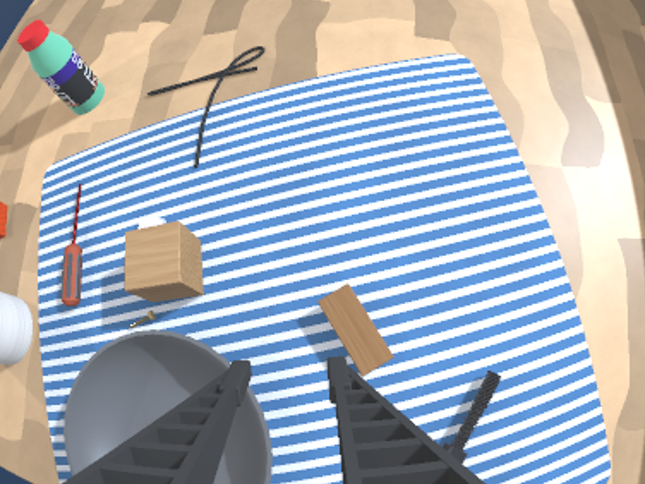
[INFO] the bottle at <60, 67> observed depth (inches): 12
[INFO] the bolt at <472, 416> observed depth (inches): 9
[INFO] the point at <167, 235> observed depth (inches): 10
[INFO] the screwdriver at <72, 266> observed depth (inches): 12
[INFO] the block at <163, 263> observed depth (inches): 10
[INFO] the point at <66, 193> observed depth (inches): 13
